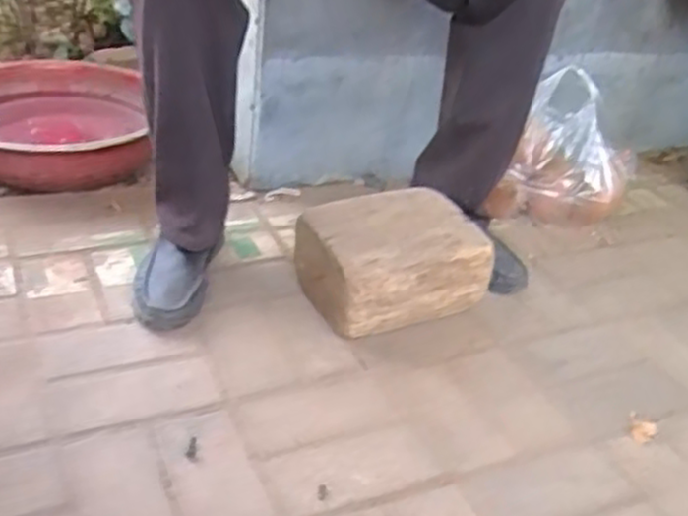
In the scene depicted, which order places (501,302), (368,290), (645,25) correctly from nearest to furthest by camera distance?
(368,290) → (501,302) → (645,25)

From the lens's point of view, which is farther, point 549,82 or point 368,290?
point 549,82

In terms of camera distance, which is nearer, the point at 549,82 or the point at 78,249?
the point at 78,249

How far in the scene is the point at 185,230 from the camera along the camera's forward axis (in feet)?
3.476

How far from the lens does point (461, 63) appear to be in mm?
1079

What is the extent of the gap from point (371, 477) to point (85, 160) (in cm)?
73.3

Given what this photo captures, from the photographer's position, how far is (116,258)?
1.155 m

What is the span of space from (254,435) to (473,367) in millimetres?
312

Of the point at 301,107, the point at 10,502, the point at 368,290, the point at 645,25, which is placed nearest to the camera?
the point at 10,502

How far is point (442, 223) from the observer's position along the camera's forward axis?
1085 millimetres

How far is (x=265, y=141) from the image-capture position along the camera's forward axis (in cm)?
134.5

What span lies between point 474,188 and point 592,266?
0.285 metres

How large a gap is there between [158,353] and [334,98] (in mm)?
606

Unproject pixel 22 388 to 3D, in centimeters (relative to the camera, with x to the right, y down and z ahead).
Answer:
(-37.4, 15.2, 90.3)

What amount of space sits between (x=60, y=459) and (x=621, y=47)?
1.396m

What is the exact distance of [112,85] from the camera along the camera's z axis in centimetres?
152.2

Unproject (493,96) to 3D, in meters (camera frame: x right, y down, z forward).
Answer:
(0.210, -0.227, 1.053)

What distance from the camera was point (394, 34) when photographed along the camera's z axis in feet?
4.409

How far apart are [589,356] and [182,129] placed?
25.36 inches

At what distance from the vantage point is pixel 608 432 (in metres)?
0.919

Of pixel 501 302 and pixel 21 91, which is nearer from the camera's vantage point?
pixel 501 302

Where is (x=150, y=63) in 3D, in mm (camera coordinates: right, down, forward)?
(-245, -246, 973)

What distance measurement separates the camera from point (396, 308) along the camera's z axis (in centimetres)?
103.1
